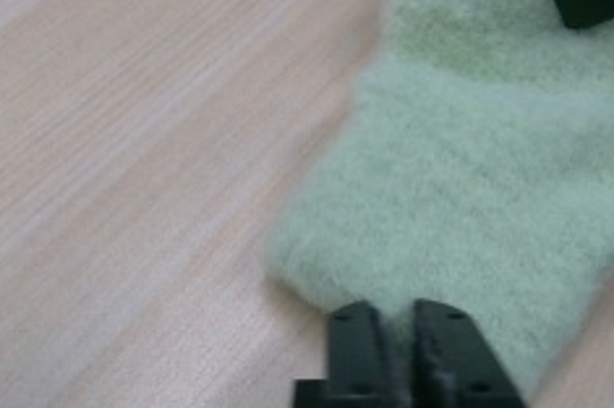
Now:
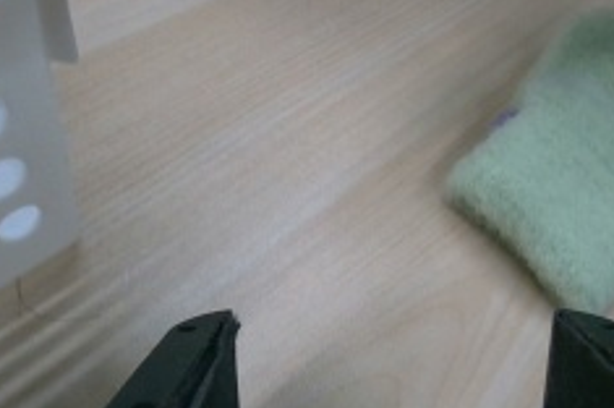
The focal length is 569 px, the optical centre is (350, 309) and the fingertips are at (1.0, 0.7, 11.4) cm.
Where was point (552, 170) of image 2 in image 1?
[398, 213]
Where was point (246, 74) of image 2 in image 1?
out of view
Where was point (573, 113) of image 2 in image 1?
[424, 107]
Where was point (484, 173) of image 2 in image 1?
[294, 246]
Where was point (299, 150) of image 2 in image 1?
[60, 270]
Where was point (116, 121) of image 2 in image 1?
out of view
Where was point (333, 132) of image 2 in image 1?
[115, 225]
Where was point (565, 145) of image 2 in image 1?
[416, 164]
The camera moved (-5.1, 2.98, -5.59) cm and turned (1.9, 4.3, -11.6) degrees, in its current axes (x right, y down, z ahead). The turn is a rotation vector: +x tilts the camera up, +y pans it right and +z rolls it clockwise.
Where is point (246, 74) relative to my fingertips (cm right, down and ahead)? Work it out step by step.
In image 1: out of view, so can't triangulate
Depth ≈ 17.6 cm
Right of the camera = (x - centre x) * depth / focal length = (246 - 350) * 17.6 / 569 = -3.2 cm
Down from the camera = (y - centre y) * depth / focal length = (74 - 309) * 17.6 / 569 = -7.3 cm
Offset = (right, down, depth) - fingertips = (-3.2, -7.3, 17.6) - (1.0, 0.7, 11.4) = (-4.2, -8.0, 6.2) cm
Would closing now pinch that exact spot? no
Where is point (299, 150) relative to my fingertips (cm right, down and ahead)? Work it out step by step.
In image 1: (60, 270)
Lens distortion: small
Corrected for the turn = (60, 270) rotated by (-1.9, -4.3, 11.6) degrees = (18, 223)
Shift in x = 18 - 299 = -281 px
Pixels from centre = 18 - 350 = -332 px
Depth = (focal length * move right - pixels from centre * move ahead) / shift = (569 * (-5.1) - (-332) * (-5.59)) / (-281) = (-2901.9 - 1855.88) / (-281) = -4757.78 / (-281) = 16.9 cm
Right of the camera = (x - centre x) * depth / focal length = (299 - 350) * 16.9 / 569 = -1.5 cm
Down from the camera = (y - centre y) * depth / focal length = (150 - 309) * 16.9 / 569 = -4.7 cm
Offset = (right, down, depth) - fingertips = (-1.5, -4.7, 16.9) - (1.0, 0.7, 11.4) = (-2.5, -5.4, 5.5) cm
Would closing now pinch that exact spot? no
